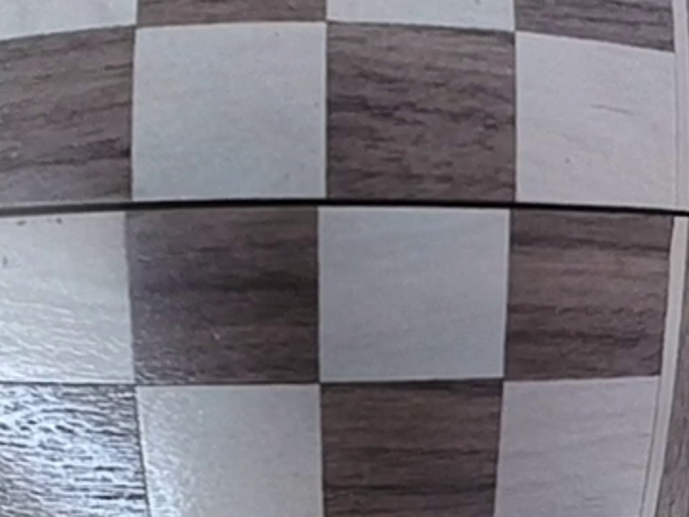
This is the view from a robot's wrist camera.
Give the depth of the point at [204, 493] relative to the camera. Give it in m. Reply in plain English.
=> Approximately 0.103 meters.
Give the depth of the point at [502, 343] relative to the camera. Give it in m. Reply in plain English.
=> Approximately 0.104 meters.
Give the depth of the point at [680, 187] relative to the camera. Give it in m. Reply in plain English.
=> Approximately 0.103 meters.
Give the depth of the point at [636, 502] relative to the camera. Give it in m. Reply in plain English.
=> Approximately 0.108 meters.
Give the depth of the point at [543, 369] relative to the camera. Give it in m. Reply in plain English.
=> Approximately 0.104 meters.
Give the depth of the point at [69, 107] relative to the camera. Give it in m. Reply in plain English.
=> Approximately 0.097 meters.
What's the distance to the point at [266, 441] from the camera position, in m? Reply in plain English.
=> The depth is 0.103 meters.
